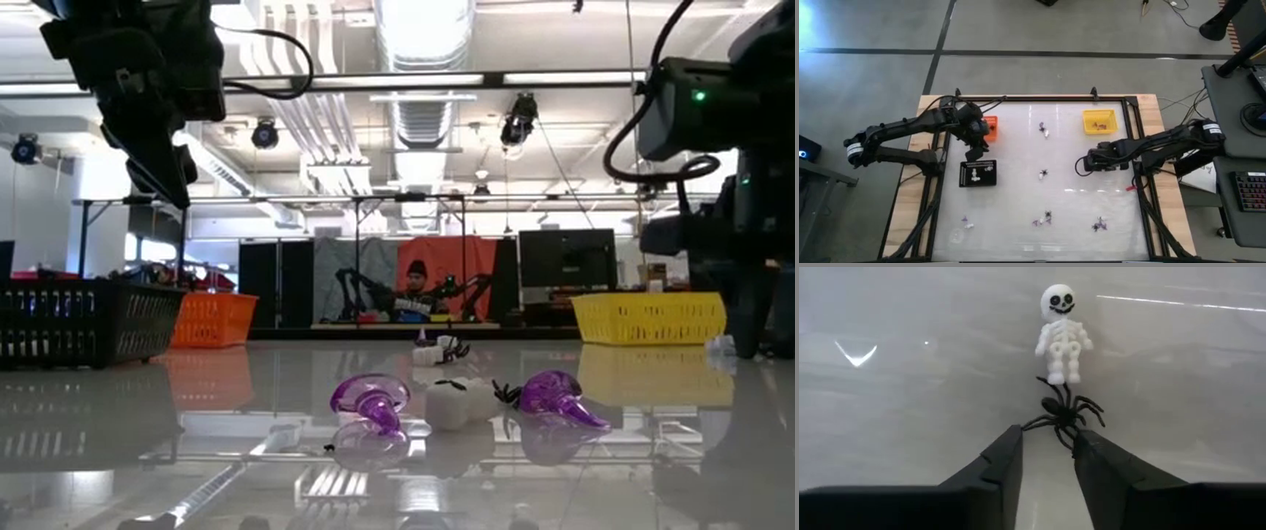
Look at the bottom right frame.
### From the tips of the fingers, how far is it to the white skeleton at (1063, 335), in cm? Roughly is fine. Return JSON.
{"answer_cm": 5}

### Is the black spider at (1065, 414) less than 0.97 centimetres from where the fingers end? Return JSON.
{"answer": false}

